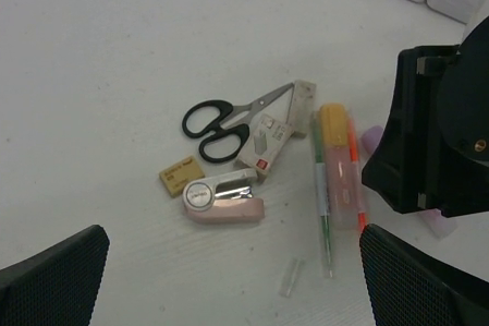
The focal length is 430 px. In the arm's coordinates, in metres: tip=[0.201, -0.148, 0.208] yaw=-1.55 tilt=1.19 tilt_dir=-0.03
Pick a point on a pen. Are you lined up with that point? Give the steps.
Pen: pixel (321, 180)
Going straight down, the gripper lands at: (203, 300)
Offset right in the image ≈ 0.099 m
Offset up in the image ≈ 0.104 m
Image right, in the arm's axes = (cos(yaw), sin(yaw)) = (cos(-1.55), sin(-1.55)) = (0.021, -1.000)
Image up, in the arm's axes = (-sin(yaw), cos(yaw)) = (1.000, 0.021)
Move = offset right × image right + offset up × image up = 0.099 × (0.021, -1.000) + 0.104 × (1.000, 0.021) = (0.106, -0.097) m
Target = tip + move = (0.201, -0.148) + (0.106, -0.097) = (0.307, -0.245) m
Length of the move = √(0.106² + (-0.097)²) = 0.144 m
Lined up (within 0.02 m)? 0.144 ≥ 0.02, so no
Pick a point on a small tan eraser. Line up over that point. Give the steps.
Small tan eraser: pixel (183, 172)
Going straight down, the gripper lands at: (203, 300)
Offset right in the image ≈ -0.022 m
Offset up in the image ≈ 0.101 m
Image right, in the arm's axes = (cos(yaw), sin(yaw)) = (cos(-1.55), sin(-1.55)) = (0.021, -1.000)
Image up, in the arm's axes = (-sin(yaw), cos(yaw)) = (1.000, 0.021)
Move = offset right × image right + offset up × image up = -0.022 × (0.021, -1.000) + 0.101 × (1.000, 0.021) = (0.101, 0.024) m
Target = tip + move = (0.201, -0.148) + (0.101, 0.024) = (0.302, -0.124) m
Length of the move = √(0.101² + 0.024²) = 0.104 m
Lined up already (within 0.02 m)? 0.104 ≥ 0.02, so no
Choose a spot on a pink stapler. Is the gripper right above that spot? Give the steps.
Pink stapler: pixel (215, 200)
Going straight down, the gripper lands at: (203, 300)
Offset right in the image ≈ 0.005 m
Offset up in the image ≈ 0.076 m
Image right, in the arm's axes = (cos(yaw), sin(yaw)) = (cos(-1.55), sin(-1.55)) = (0.021, -1.000)
Image up, in the arm's axes = (-sin(yaw), cos(yaw)) = (1.000, 0.021)
Move = offset right × image right + offset up × image up = 0.005 × (0.021, -1.000) + 0.076 × (1.000, 0.021) = (0.076, -0.003) m
Target = tip + move = (0.201, -0.148) + (0.076, -0.003) = (0.277, -0.151) m
Length of the move = √(0.076² + (-0.003)²) = 0.076 m
Lined up (within 0.02 m)? 0.076 ≥ 0.02, so no
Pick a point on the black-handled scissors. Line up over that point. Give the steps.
Black-handled scissors: pixel (227, 109)
Going straight down, the gripper lands at: (203, 300)
Offset right in the image ≈ 0.013 m
Offset up in the image ≈ 0.167 m
Image right, in the arm's axes = (cos(yaw), sin(yaw)) = (cos(-1.55), sin(-1.55)) = (0.021, -1.000)
Image up, in the arm's axes = (-sin(yaw), cos(yaw)) = (1.000, 0.021)
Move = offset right × image right + offset up × image up = 0.013 × (0.021, -1.000) + 0.167 × (1.000, 0.021) = (0.167, -0.009) m
Target = tip + move = (0.201, -0.148) + (0.167, -0.009) = (0.368, -0.157) m
Length of the move = √(0.167² + (-0.009)²) = 0.167 m
Lined up already (within 0.02 m)? 0.167 ≥ 0.02, so no
